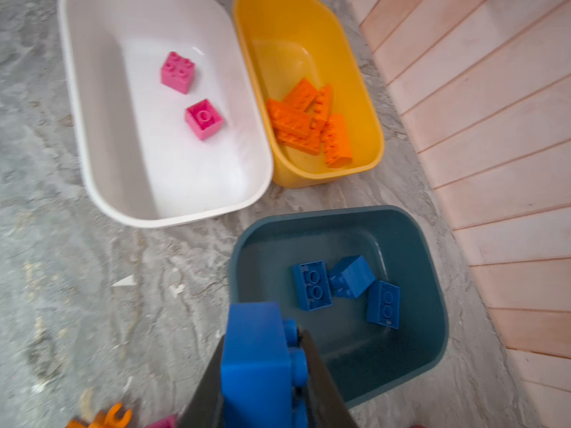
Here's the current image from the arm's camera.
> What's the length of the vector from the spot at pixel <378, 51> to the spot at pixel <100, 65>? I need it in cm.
Around 49.3 centimetres
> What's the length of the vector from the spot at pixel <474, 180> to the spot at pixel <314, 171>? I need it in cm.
Around 28.9 centimetres
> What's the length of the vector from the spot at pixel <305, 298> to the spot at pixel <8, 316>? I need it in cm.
Around 26.8 centimetres
